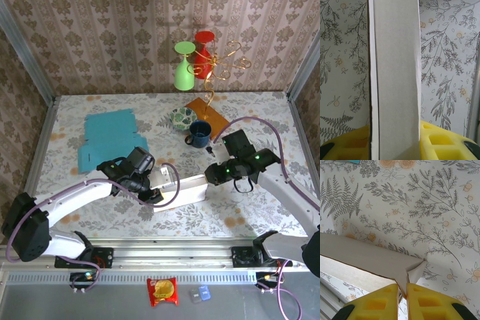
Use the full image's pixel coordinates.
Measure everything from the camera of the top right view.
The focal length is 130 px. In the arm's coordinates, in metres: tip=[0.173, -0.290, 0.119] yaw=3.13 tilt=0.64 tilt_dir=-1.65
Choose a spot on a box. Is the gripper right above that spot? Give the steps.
Box: at (395, 73)
Going straight down, the gripper lands at: (398, 127)
Offset right in the picture ≈ -0.002 m
Offset up in the picture ≈ 0.032 m
Picture right, in the arm's axes = (cos(yaw), sin(yaw)) = (cos(3.13), sin(3.13)) = (-1.000, 0.012)
Picture up, in the arm's axes = (-sin(yaw), cos(yaw)) = (-0.012, -1.000)
Move = offset right × picture right + offset up × picture up = -0.002 × (-1.000, 0.012) + 0.032 × (-0.012, -1.000) = (0.002, -0.032) m
New position = tip + move = (0.173, -0.290) + (0.002, -0.032) = (0.175, -0.322) m
Distance to move = √(0.002² + (-0.032)²) = 0.032 m
Lined up (within 0.02 m)? 0.032 ≥ 0.02, so no
